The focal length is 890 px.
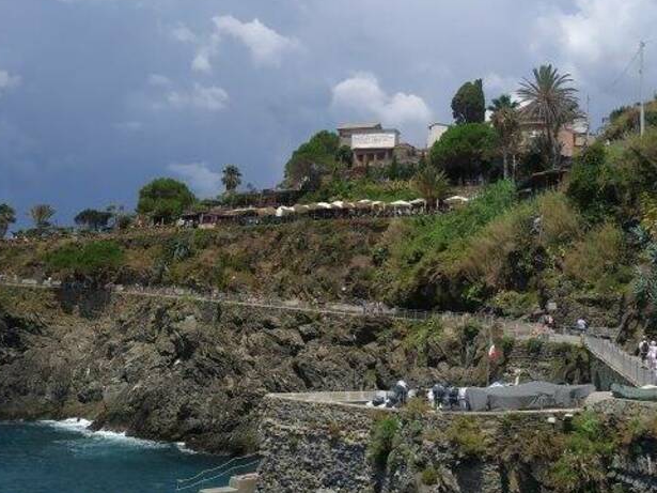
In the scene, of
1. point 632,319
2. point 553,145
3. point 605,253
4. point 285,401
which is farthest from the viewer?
point 553,145

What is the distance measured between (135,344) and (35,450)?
15.1 m

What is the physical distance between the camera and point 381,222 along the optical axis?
251ft

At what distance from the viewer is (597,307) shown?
43322mm

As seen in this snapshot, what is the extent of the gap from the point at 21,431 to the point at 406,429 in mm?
50198

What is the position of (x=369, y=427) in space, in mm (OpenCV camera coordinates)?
(1066, 4690, 23565)

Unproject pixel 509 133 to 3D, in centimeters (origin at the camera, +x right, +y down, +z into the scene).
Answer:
(1510, -946, 7348)

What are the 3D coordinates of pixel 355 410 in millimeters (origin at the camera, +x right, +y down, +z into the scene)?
(723, 4359, 24176)

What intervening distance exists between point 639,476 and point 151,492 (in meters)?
32.2

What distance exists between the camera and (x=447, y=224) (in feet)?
219

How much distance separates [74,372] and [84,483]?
2932 centimetres

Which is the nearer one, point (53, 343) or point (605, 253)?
point (605, 253)

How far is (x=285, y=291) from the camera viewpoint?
75.0 meters

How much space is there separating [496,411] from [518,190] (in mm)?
45998

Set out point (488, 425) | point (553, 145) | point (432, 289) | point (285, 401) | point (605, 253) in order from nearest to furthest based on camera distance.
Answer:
point (488, 425) < point (285, 401) < point (605, 253) < point (432, 289) < point (553, 145)

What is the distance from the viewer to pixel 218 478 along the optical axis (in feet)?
160

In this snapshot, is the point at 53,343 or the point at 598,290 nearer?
the point at 598,290

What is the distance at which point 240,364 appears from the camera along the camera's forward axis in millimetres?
62271

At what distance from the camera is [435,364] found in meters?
49.5

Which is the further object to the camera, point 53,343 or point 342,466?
point 53,343

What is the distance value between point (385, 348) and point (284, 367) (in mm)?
8309

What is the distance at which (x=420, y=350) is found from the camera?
2011 inches

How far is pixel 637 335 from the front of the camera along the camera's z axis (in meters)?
36.4
